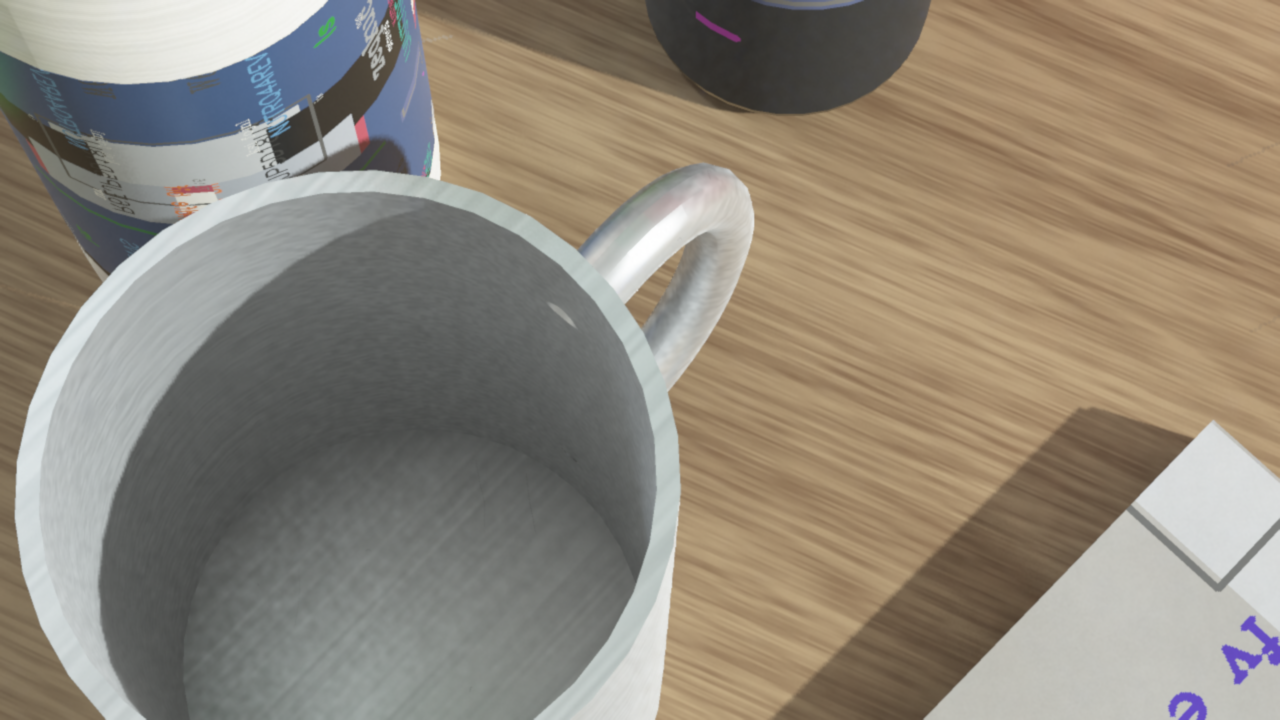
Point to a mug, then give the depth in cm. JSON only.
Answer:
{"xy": [374, 455], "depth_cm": 41.6}

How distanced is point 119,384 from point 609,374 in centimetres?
6.7

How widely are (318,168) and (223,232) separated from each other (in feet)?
0.168

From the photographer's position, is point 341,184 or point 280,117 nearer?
point 341,184

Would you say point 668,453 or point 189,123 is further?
point 189,123

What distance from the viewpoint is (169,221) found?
37.0cm

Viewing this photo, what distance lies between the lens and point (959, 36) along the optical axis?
447 mm

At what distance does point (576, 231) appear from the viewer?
1.424 ft

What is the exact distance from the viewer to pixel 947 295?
0.431m

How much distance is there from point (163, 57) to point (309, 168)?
0.051m

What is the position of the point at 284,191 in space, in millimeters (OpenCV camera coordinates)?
(-47, -22, 316)

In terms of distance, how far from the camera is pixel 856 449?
421 millimetres

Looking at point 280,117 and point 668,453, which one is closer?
point 668,453

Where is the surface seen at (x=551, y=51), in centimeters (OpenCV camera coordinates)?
(-1.6, -5.7, 44.5)

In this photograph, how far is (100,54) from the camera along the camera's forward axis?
315 millimetres

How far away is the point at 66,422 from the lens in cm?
31.3

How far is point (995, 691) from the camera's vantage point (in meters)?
0.395

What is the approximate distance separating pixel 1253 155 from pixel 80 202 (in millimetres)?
211
